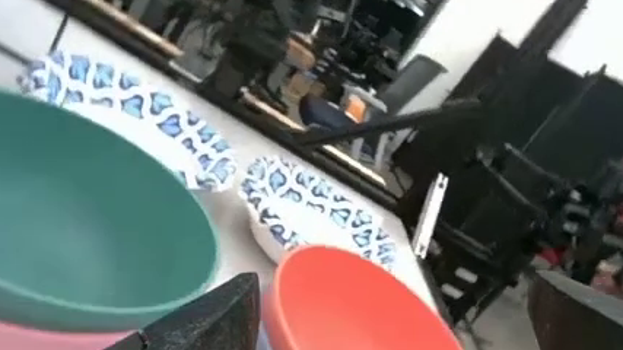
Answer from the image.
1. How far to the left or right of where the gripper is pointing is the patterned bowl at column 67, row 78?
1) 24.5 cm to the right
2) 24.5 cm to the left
2) 24.5 cm to the left
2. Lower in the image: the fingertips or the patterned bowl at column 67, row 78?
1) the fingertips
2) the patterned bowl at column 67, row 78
1) the fingertips
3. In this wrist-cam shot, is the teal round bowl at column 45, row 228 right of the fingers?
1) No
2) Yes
1) No
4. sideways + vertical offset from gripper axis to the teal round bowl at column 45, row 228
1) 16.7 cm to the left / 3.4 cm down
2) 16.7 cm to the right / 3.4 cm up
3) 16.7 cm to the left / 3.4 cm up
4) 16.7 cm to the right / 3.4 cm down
1) 16.7 cm to the left / 3.4 cm down
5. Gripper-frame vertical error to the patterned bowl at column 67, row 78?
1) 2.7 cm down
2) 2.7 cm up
2) 2.7 cm up
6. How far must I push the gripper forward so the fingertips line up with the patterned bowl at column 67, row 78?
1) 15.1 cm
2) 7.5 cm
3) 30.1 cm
3) 30.1 cm
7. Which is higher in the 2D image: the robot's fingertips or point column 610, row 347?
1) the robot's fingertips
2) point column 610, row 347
1) the robot's fingertips
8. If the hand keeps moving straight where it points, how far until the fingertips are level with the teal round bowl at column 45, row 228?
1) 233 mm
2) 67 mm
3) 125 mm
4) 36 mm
3) 125 mm
